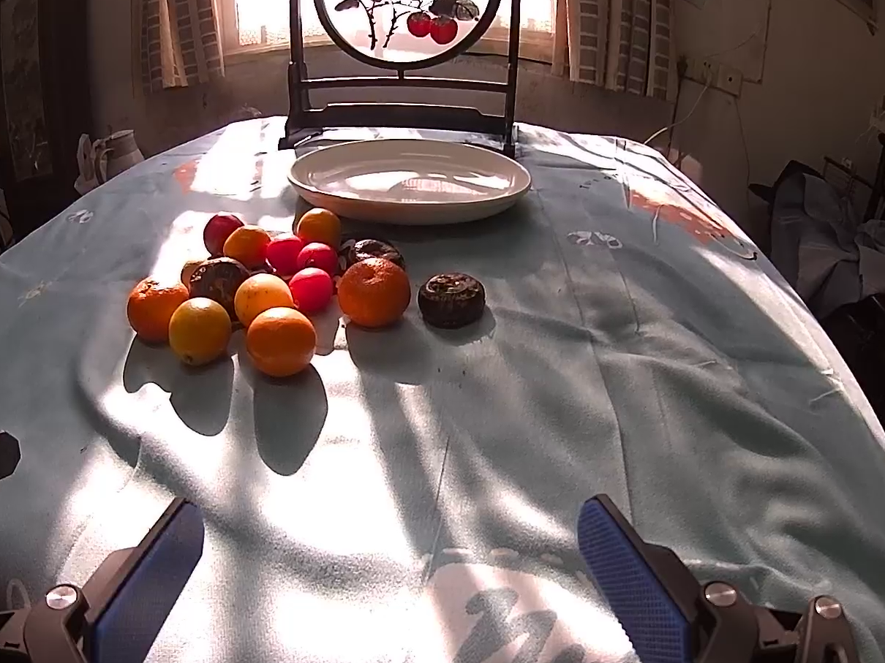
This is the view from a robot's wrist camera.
What's the distance between the white plate seen at (x=371, y=180) and the dark fruit seen at (x=449, y=299) in mm? -> 275 mm
Which object, the tangerine seen at (x=371, y=289) or the white plate, has more distance to the camera? -> the white plate
What would you say the width of the dark fruit seen at (x=449, y=299) is in mm? -> 42 mm
how wide would u say the tangerine seen at (x=371, y=289) is
Answer in mm. -> 44 mm
